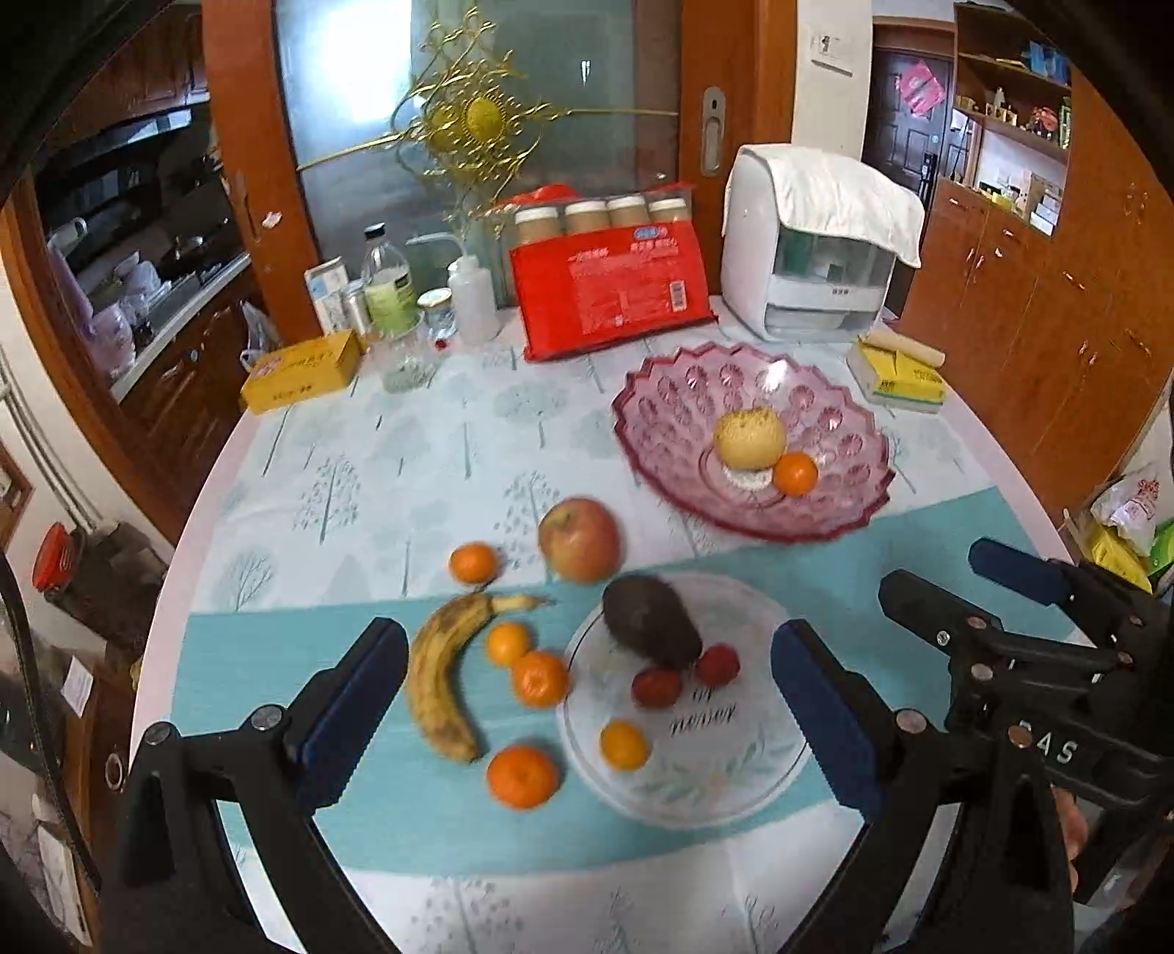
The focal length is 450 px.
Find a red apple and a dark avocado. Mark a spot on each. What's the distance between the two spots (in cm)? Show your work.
Red apple: at (577, 531), depth ≈ 33.8 cm
Dark avocado: at (646, 617), depth ≈ 30.0 cm
Offset in the image plane ≈ 7.4 cm
Depth offset = 33.8 - 30.0 = 3.8 cm
Total distance = sqrt(offset in the image plane^2 + depth offset^2) = sqrt(7.4^2 + 3.8^2) = 8.3 cm
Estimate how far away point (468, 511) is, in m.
0.422
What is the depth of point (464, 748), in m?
0.261
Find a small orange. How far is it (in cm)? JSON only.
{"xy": [519, 776], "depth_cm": 23.7}
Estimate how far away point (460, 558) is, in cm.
34.8
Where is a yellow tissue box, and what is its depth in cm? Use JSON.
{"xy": [320, 365], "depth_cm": 54.1}
